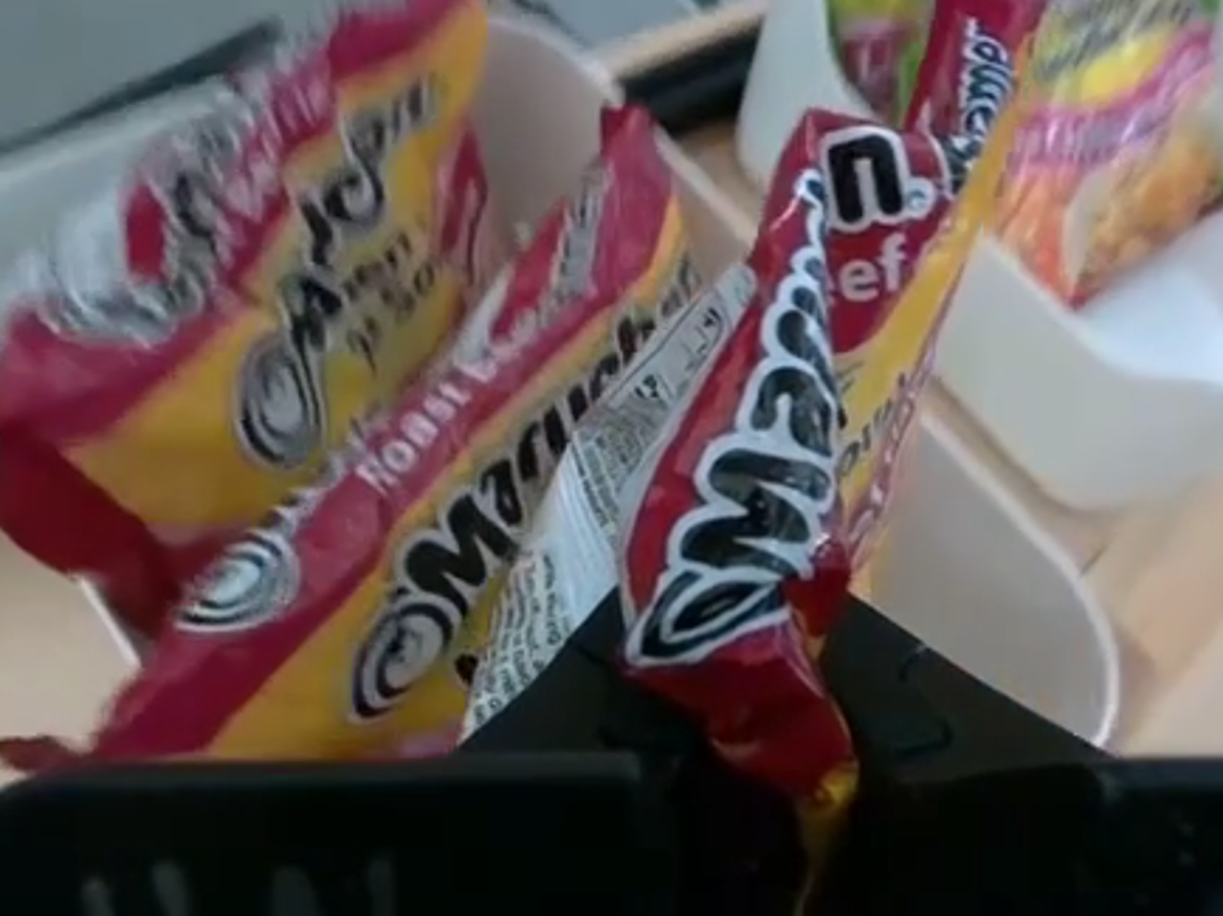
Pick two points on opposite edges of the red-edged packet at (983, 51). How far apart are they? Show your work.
Real span: about 1.1 cm
Opposite edges: (931, 32), (1015, 64)
Span in the image = sqrt((1015 - 931)^2 + (64 - 32)^2) = 90 px
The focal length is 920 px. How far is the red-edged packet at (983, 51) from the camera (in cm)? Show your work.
Depth = focal length * real span / span in the image = 920 * 1.1 / 90 = 11.2 cm
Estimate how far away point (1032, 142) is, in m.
0.258
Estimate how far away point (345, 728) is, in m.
0.115
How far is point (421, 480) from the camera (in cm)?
12.4
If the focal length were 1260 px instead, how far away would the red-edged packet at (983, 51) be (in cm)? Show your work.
Depth = focal length * real span / span in the image = 1260 * 1.1 / 90 = 15.4 cm
